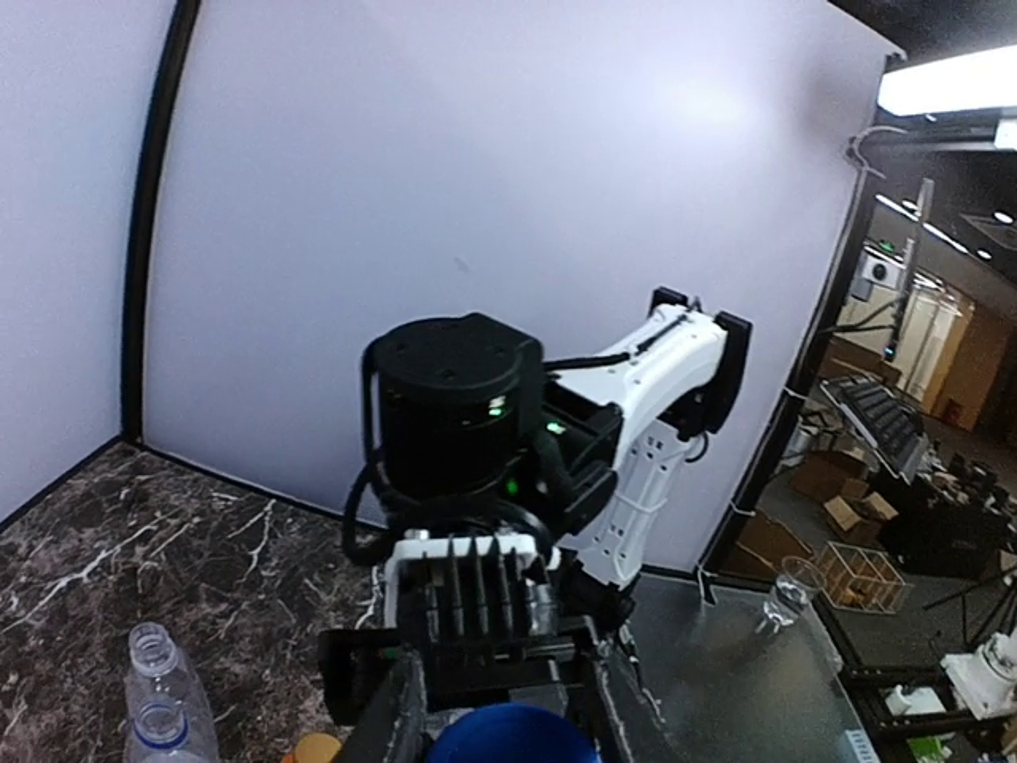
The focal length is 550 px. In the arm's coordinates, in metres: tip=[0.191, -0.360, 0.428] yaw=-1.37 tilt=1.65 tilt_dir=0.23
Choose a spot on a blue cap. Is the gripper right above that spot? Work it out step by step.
Blue cap: at (496, 732)
Where the gripper would land: below the picture
Error right in the picture ≈ -0.002 m
Error up in the picture ≈ -0.013 m (measured parallel to the ground, though from here the point appears above the landing spot)
Picture right, in the arm's axes = (cos(yaw), sin(yaw)) = (cos(-1.37), sin(-1.37)) = (0.199, -0.980)
Picture up, in the arm's axes = (-sin(yaw), cos(yaw)) = (0.980, 0.199)
Move = error right × picture right + error up × picture up = -0.002 × (0.199, -0.980) + (-0.013) × (0.980, 0.199) = (-0.013, -0.001) m
Goal = tip + move = (0.191, -0.360) + (-0.013, -0.001) = (0.178, -0.361) m
Distance to move = √((-0.013)² + (-0.001)²) = 0.013 m
Lined up (within 0.02 m)? 0.013 < 0.02, so yes
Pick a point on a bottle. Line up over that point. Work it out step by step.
Bottle: at (161, 666)
Where the gripper would land: below the picture
Error right in the picture ≈ -0.160 m
Error up in the picture ≈ 0.120 m
Picture right, in the arm's axes = (cos(yaw), sin(yaw)) = (cos(-1.37), sin(-1.37)) = (0.199, -0.980)
Picture up, in the arm's axes = (-sin(yaw), cos(yaw)) = (0.980, 0.199)
Move = error right × picture right + error up × picture up = -0.160 × (0.199, -0.980) + 0.120 × (0.980, 0.199) = (0.086, 0.181) m
Goal = tip + move = (0.191, -0.360) + (0.086, 0.181) = (0.277, -0.179) m
Distance to move = √(0.086² + 0.181²) = 0.200 m
Already lined up (within 0.02 m)? 0.200 ≥ 0.02, so no
